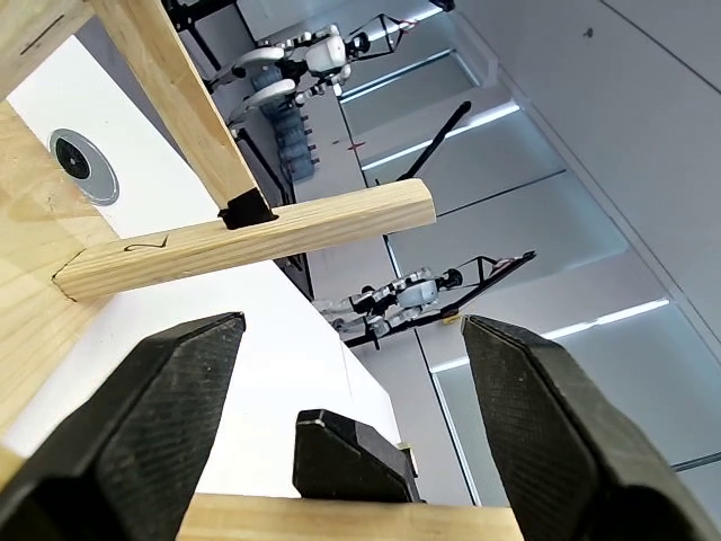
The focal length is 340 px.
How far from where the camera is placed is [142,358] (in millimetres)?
64

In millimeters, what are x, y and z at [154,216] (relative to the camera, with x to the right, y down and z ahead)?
(-182, -69, 304)

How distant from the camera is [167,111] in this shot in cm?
18.1

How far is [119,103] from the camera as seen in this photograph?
301 millimetres

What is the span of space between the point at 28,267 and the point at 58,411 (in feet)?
0.255

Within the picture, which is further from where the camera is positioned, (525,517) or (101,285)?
(101,285)

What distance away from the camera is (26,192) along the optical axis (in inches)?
7.49

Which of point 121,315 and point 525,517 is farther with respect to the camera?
point 121,315

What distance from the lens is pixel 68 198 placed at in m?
0.217

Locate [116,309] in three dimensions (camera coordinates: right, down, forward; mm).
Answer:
(-166, 10, 234)

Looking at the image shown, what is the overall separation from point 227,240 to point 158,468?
14.8 centimetres

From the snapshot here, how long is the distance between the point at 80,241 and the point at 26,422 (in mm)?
109

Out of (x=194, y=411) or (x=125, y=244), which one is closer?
(x=194, y=411)

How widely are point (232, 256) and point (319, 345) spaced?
0.465 meters

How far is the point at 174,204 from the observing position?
33.7 centimetres

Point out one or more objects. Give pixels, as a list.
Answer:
- crossbar (248,237)

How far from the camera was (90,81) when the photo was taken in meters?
0.273

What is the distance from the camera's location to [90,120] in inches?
10.34
